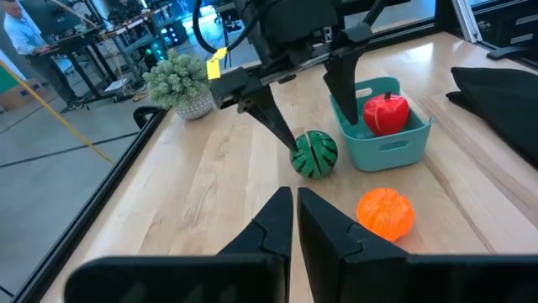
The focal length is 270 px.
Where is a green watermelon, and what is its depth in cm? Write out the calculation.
Position in the image: (314, 158)
Edges: (304, 176), (324, 133)
Size in the image = √((324 − 304)² + (176 − 133)²) = 47 px
Real size ≈ 6.0 cm
Distance from the camera = focal length × real size ÷ size in the image = 270 × 6.0 ÷ 47 = 34.5 cm
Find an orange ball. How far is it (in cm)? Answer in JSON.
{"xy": [385, 214], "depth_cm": 25.2}
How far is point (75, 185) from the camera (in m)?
2.430
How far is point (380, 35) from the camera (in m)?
0.697
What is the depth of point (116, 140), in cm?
299.8
